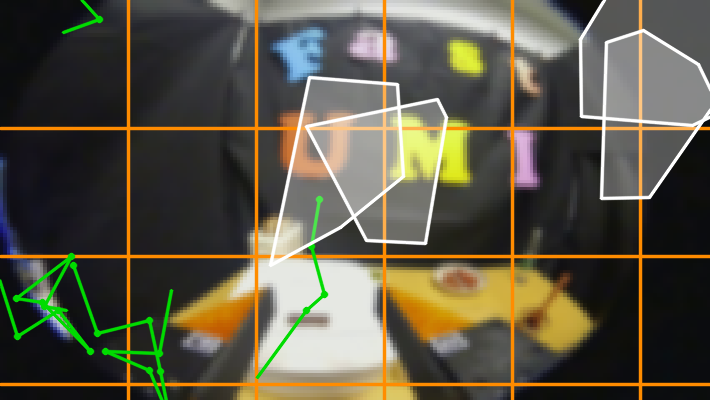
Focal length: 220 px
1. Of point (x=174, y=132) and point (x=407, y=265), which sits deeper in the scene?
point (x=407, y=265)
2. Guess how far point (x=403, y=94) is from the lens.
81.6 centimetres
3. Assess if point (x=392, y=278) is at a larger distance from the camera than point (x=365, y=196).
no
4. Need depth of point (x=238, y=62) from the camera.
75.4 centimetres
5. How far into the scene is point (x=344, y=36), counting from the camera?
75.9 centimetres
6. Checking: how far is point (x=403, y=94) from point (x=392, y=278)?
81.8 centimetres
